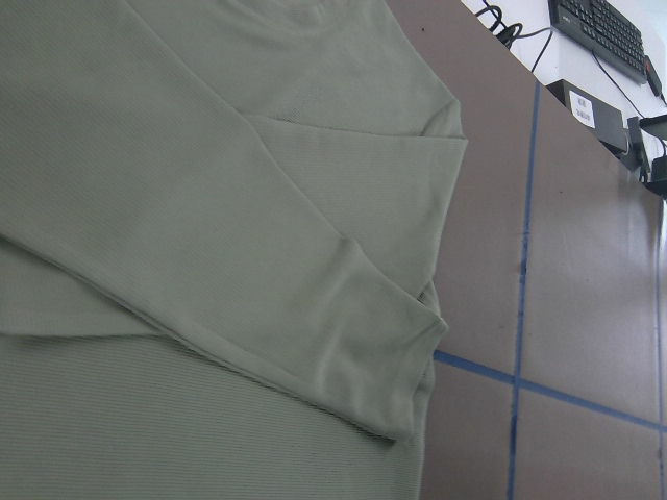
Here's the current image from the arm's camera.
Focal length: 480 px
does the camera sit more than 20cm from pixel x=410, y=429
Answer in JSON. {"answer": true}
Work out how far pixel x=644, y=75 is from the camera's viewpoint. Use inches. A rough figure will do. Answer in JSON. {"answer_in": 46}
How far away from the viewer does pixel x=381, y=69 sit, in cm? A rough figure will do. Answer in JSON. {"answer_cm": 46}
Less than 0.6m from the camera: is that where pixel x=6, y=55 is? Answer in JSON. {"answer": true}
